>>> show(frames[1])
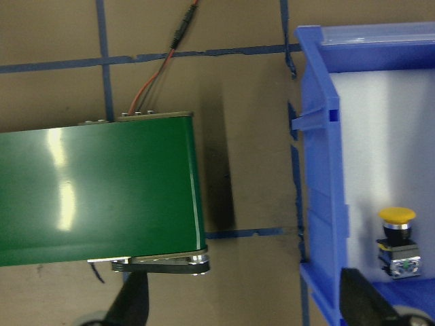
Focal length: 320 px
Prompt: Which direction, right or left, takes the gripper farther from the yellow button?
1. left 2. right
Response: 1.

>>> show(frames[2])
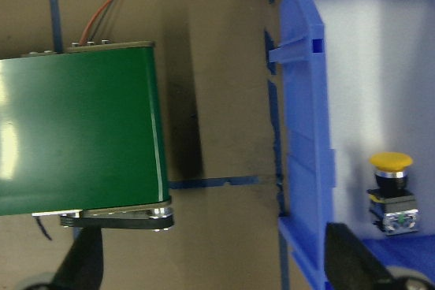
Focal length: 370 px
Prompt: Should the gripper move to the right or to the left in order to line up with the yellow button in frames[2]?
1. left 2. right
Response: 2.

